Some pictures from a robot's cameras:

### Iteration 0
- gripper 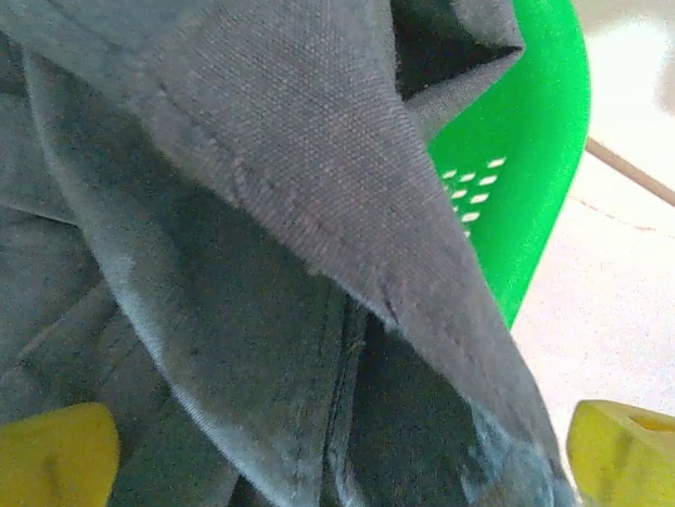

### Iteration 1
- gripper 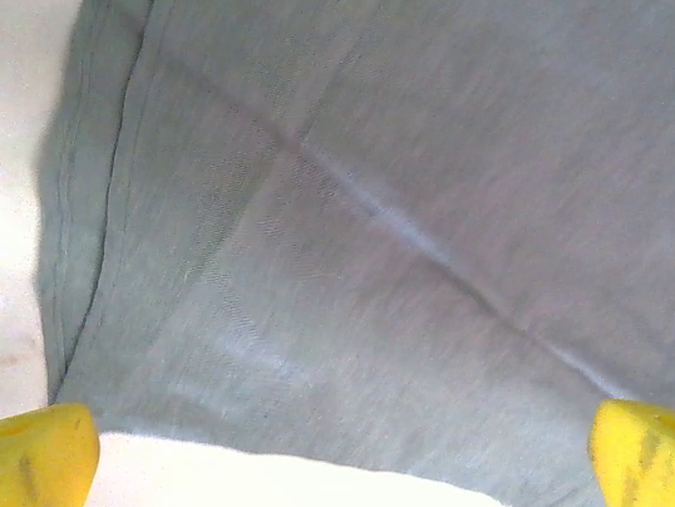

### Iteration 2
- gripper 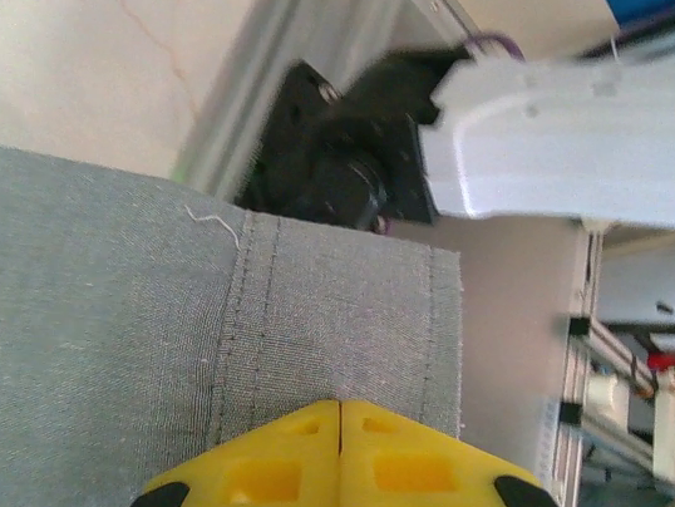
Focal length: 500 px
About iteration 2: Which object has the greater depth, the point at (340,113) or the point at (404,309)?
the point at (340,113)
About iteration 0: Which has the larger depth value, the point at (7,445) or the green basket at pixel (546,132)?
the green basket at pixel (546,132)
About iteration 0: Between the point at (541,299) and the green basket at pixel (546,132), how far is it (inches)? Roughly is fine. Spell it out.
five inches
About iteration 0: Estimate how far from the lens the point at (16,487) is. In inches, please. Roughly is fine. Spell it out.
three inches
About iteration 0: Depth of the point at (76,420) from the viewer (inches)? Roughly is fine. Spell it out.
three inches
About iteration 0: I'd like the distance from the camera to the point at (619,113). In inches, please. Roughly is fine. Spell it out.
ten inches
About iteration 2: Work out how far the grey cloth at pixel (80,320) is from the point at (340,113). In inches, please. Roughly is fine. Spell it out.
six inches
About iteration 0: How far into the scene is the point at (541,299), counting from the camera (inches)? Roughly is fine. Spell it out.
ten inches
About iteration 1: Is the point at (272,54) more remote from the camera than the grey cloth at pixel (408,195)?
no
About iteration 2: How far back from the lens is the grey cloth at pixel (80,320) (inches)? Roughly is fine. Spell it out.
four inches
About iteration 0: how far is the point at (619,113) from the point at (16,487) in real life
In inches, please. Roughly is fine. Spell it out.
eleven inches
